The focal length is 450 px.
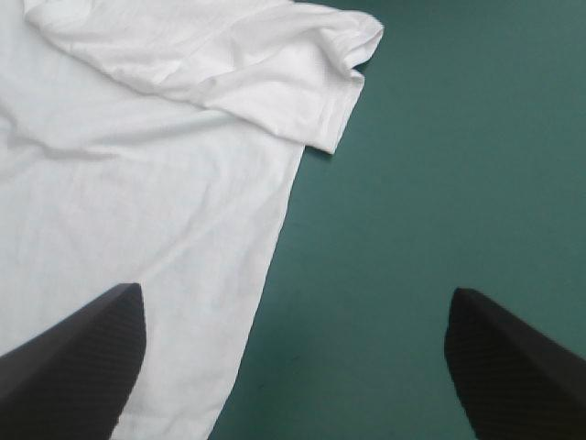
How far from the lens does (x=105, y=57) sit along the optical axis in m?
0.40

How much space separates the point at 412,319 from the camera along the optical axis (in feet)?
1.17

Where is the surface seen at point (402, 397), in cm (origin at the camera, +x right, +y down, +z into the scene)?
(8.2, 14.8, 34.1)

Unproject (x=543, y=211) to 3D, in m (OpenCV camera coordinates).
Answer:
(0.214, 0.011, 0.389)

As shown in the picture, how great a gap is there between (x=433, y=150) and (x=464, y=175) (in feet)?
0.11

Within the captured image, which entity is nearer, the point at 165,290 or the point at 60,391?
the point at 60,391

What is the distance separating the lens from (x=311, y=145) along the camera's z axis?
1.275 feet

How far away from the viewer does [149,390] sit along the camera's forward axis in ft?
1.07

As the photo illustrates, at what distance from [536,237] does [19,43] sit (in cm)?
47.3

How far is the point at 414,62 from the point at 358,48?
5.5cm

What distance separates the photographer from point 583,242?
1.257ft

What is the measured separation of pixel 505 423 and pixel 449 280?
11.32 inches

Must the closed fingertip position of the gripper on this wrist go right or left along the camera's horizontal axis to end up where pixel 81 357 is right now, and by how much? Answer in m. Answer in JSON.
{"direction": "left", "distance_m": 0.042}

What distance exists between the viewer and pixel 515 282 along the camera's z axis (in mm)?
370

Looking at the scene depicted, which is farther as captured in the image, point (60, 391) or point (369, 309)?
point (369, 309)

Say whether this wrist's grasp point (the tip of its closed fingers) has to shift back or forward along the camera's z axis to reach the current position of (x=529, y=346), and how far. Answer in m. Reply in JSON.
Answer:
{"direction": "back", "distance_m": 0.033}

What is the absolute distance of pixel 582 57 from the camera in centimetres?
43.8

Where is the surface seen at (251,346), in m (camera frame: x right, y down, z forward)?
(-0.031, 0.111, 0.344)

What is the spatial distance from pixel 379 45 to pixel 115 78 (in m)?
0.24

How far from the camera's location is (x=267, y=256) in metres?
0.36

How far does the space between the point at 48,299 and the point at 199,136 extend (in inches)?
6.66

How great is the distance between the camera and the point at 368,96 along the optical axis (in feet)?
1.34

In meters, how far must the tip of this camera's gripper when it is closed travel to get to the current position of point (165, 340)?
0.24

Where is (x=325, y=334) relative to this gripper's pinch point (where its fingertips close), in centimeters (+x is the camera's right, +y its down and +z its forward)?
(2.4, 7.2, 22.8)

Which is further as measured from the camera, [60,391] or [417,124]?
[417,124]
